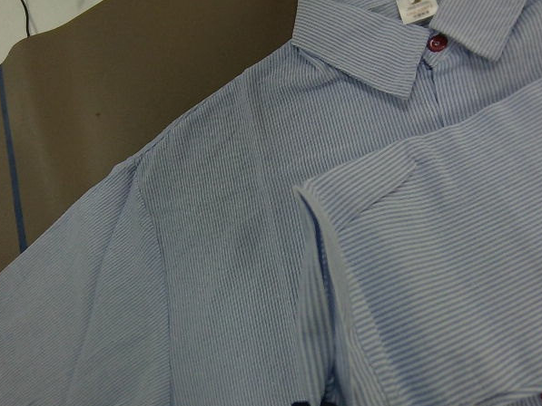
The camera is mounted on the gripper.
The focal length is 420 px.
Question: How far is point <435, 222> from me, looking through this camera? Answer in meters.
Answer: 0.259 m

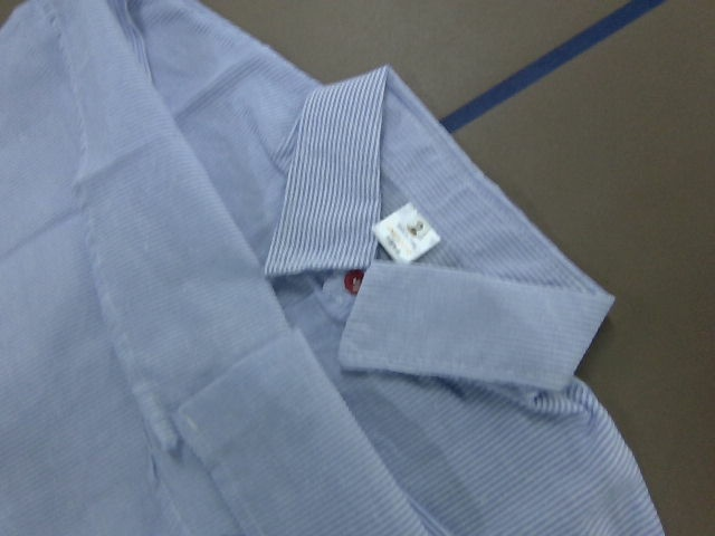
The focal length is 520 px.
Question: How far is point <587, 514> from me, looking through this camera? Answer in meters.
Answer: 0.212 m

